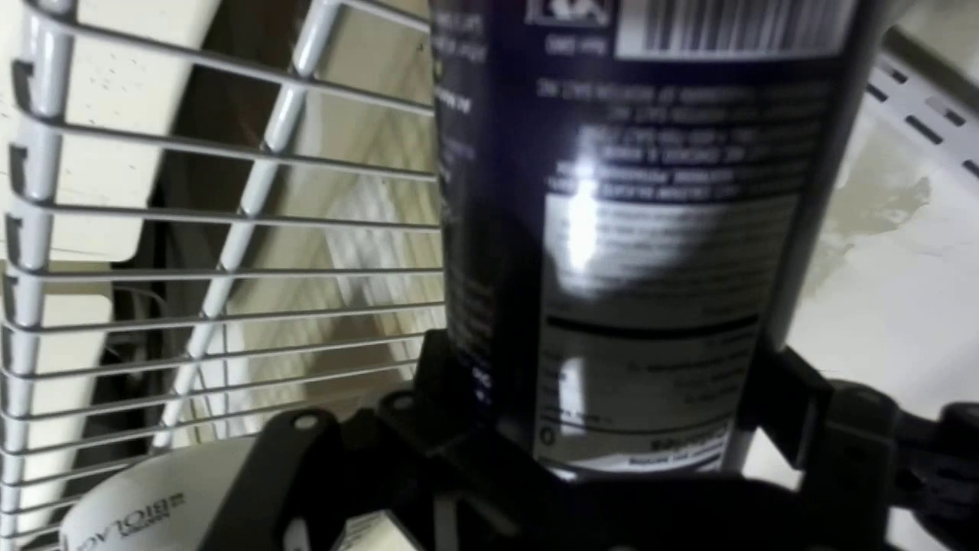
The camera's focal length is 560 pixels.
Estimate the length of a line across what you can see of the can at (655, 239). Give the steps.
Physical size ~ 7.0 cm
Edge pixels: (443, 239), (814, 239)
Apparent size = 814 - 443 = 371 px
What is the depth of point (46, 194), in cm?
13.9
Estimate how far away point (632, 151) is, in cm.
8.6
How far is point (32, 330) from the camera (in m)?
0.168
